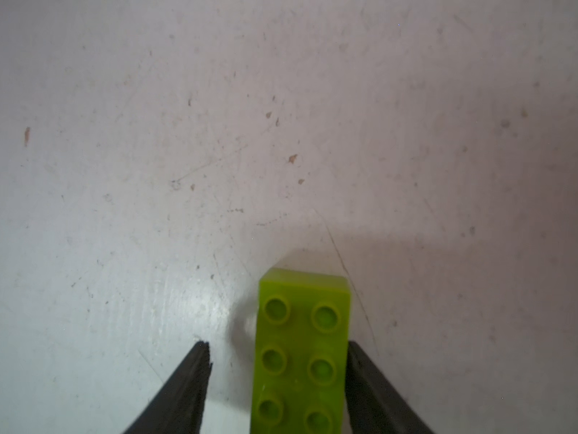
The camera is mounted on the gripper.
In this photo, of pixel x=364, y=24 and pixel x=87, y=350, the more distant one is pixel x=87, y=350.
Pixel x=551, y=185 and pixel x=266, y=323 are 10.7 centimeters apart.
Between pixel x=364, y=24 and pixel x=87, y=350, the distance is 19.0 centimeters.
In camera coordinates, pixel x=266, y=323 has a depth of 8.2 centimeters.
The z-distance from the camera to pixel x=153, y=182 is 11.0 centimeters.
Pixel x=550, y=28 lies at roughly 8.9 centimeters from the camera.
